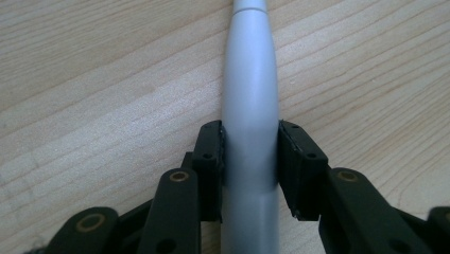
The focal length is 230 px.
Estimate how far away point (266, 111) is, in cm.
8.5
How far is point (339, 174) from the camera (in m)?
0.070
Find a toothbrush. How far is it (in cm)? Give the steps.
Location: (249, 106)
Endpoints: (224, 127), (277, 127)
Size in the image = 277 - 224 = 53 px
Real size ≈ 2.0 cm
Depth = focal length * real size / size in the image = 230 * 2.0 / 53 = 8.7 cm
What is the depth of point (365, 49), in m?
0.121
